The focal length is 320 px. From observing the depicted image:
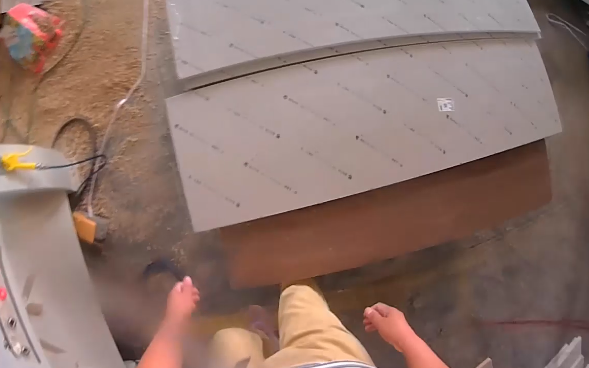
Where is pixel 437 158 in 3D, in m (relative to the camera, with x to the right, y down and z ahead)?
(0.416, -0.072, 0.846)

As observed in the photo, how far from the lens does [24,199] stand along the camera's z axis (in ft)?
2.455

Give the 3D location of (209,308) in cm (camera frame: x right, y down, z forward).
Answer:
(-33.5, 51.1, 118.1)

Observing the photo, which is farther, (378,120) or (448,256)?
(448,256)

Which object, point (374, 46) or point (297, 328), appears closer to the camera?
point (297, 328)

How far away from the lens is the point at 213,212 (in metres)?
0.791

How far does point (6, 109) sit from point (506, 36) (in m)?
2.203

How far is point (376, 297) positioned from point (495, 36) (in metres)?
1.135

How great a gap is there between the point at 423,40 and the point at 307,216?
0.630 m

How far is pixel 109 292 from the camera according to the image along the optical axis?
110.6 centimetres

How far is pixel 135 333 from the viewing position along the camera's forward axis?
3.626 feet

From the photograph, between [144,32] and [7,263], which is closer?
[7,263]

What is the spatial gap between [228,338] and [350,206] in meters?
0.479

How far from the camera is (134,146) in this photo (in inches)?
46.33

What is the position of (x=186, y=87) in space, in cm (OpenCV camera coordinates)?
(-29.5, -27.1, 81.4)

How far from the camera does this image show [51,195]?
890 millimetres

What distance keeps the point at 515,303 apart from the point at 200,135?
5.277ft

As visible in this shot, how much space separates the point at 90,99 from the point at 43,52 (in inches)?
16.06

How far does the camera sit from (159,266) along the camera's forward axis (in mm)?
1161

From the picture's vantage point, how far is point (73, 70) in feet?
3.662

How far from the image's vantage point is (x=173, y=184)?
1.177 m
